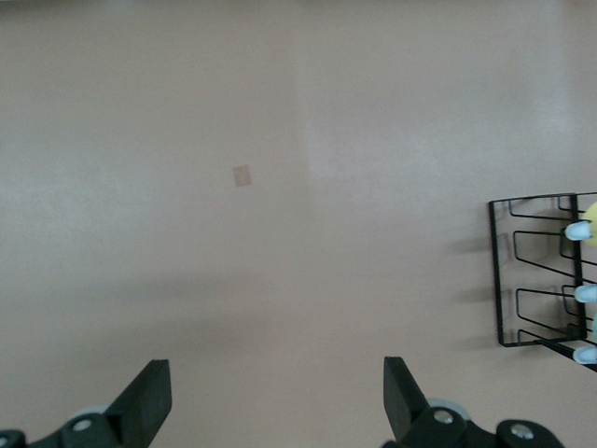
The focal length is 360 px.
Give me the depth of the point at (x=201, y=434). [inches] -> Approximately 21.9 in.
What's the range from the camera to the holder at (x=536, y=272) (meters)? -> Around 0.557 m.
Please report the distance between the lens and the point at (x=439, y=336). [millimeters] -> 558 mm from the camera.
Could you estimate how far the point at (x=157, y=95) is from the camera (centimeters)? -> Maybe 53.9 cm.
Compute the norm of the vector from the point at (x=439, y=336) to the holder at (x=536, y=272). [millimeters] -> That's roughly 181 mm.
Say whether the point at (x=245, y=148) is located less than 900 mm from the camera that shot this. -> yep
